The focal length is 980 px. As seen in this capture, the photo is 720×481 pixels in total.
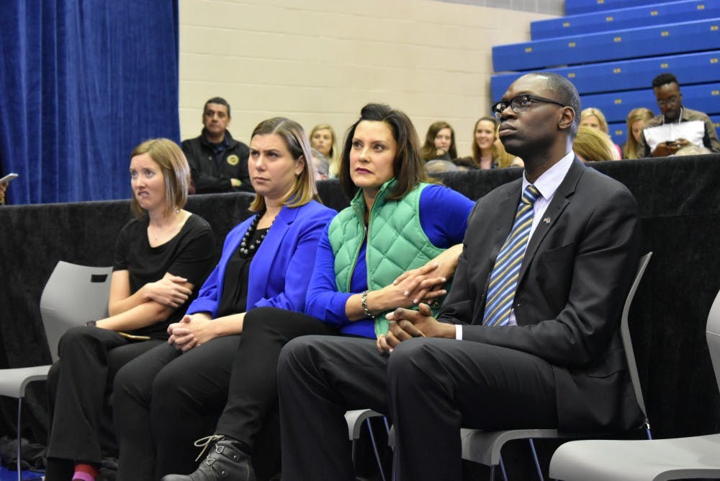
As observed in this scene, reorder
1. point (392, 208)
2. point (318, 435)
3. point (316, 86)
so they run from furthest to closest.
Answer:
1. point (316, 86)
2. point (392, 208)
3. point (318, 435)

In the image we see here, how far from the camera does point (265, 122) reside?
3283 mm

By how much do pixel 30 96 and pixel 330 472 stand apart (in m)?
4.43

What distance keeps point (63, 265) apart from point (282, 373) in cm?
166

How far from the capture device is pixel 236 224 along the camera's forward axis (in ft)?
12.5

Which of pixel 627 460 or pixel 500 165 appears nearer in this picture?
pixel 627 460

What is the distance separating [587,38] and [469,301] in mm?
7297

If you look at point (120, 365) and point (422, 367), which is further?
point (120, 365)

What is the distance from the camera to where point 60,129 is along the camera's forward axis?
6.18 m

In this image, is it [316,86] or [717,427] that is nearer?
[717,427]

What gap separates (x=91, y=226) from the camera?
163 inches

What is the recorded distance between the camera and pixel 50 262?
420cm

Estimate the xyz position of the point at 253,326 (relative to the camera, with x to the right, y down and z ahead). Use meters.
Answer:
(-0.30, 0.24, 2.71)

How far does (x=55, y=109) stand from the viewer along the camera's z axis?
6117 millimetres

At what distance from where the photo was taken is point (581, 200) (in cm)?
226

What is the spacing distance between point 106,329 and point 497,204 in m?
1.51

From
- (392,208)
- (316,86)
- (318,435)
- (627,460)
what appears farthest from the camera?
(316,86)

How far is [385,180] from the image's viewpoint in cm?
286

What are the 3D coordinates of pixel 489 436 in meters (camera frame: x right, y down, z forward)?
(0.28, 0.43, 2.15)

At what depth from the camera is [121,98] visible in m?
6.72

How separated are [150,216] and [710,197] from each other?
6.55 ft

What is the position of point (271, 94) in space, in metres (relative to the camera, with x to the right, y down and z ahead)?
(-0.74, -1.22, 8.20)

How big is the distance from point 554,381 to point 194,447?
117cm
